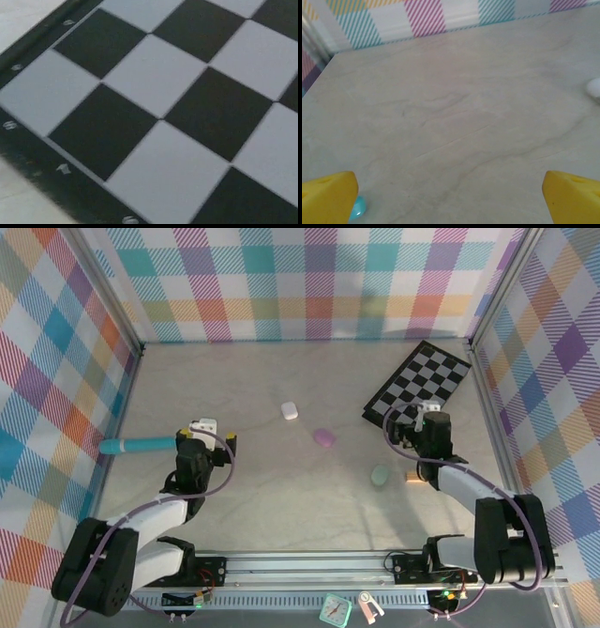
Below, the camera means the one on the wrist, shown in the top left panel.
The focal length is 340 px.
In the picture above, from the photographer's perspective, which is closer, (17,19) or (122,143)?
(122,143)

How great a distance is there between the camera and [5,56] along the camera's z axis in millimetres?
197

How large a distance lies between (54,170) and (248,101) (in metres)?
0.097

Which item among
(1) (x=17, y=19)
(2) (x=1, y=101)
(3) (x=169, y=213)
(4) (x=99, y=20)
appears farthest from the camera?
(1) (x=17, y=19)

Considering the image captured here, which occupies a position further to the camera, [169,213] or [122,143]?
[122,143]

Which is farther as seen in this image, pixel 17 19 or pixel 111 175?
pixel 17 19

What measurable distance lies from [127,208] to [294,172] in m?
0.073

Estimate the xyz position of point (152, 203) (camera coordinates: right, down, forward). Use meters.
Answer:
(0.002, 0.039, 0.143)

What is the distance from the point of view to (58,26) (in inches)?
8.09

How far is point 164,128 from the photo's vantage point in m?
0.161

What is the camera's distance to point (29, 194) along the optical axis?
0.197m

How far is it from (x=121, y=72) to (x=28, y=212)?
93 mm

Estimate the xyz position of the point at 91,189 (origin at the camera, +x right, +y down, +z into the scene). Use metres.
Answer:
(-0.025, 0.034, 0.150)

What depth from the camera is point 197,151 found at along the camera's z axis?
0.499 feet

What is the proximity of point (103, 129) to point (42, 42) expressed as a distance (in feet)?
0.233

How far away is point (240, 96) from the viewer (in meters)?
0.164

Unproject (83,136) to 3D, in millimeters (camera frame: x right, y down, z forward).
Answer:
(-31, 12, 164)

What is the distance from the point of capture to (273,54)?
0.573 feet

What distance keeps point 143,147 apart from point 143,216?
1.23 inches

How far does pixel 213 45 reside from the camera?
0.183 metres

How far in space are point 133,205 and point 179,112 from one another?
0.162 feet

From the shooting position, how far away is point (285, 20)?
18.6cm

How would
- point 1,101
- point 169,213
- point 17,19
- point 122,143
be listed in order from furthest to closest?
point 17,19 > point 1,101 > point 122,143 > point 169,213
